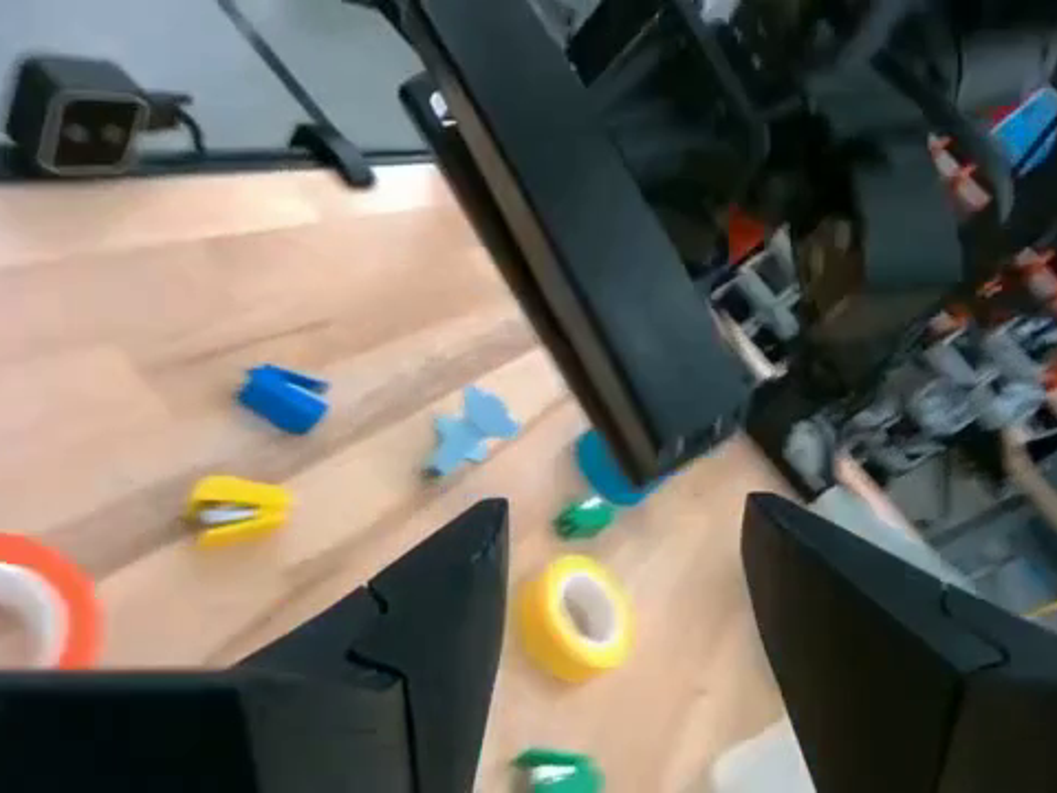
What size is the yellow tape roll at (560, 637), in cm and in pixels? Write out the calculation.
Actual span ≈ 5.7 cm
Edge pixels: (548, 569), (600, 673)
Span in the image = sqrt((600 - 548)^2 + (673 - 569)^2) = 116 px
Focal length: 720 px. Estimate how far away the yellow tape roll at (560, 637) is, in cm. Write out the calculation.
Depth = focal length * actual span / span in the image = 720 * 5.7 / 116 = 35.4 cm
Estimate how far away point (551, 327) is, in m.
0.205
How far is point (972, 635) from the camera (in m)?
0.063
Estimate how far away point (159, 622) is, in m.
0.257
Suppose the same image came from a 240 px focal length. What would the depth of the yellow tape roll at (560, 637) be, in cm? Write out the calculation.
Depth = focal length * actual span / span in the image = 240 * 5.7 / 116 = 11.8 cm
